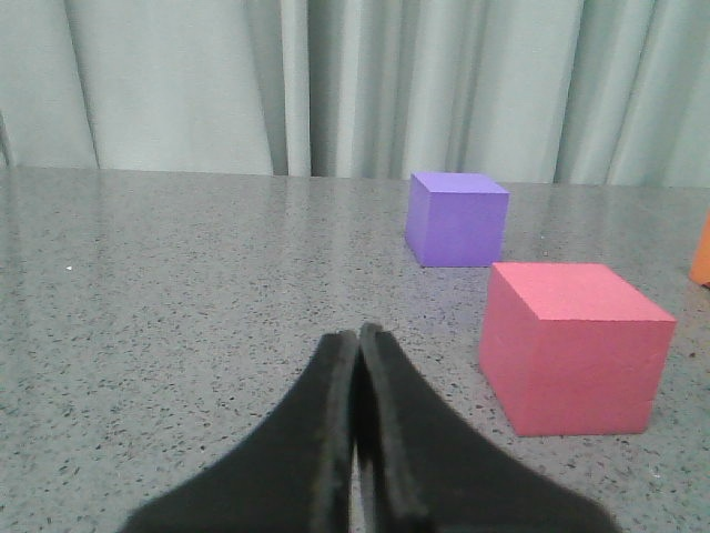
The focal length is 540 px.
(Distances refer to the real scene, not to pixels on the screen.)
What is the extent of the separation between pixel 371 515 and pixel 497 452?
0.03 metres

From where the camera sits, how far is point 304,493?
61 millimetres

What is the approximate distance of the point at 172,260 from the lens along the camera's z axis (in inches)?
15.71

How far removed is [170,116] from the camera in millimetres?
620

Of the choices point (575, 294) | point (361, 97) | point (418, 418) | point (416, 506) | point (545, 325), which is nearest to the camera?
point (416, 506)

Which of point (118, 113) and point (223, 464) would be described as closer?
point (223, 464)

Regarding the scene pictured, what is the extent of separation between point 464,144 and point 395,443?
663mm

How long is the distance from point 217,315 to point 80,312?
0.260 ft

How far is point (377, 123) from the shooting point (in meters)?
0.68

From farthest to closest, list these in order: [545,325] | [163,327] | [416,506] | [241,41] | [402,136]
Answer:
[402,136] > [241,41] > [163,327] > [545,325] > [416,506]

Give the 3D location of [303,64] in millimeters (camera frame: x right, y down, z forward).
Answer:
(-59, -200, 617)

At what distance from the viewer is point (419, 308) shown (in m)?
0.35

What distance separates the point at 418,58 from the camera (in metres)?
0.64

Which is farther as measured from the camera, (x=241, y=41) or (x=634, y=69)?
(x=634, y=69)

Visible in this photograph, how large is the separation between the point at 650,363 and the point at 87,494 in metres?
0.23

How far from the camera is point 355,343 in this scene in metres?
0.12

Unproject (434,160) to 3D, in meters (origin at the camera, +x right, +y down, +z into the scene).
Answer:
(0.097, -0.101, 0.674)

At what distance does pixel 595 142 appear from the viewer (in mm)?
678

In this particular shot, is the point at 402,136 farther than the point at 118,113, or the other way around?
the point at 402,136

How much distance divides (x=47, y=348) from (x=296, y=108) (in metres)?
0.41

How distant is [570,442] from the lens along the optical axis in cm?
23.9

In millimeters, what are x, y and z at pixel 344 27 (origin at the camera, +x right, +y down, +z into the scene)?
(-13, -242, 616)

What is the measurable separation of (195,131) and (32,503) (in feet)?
1.61
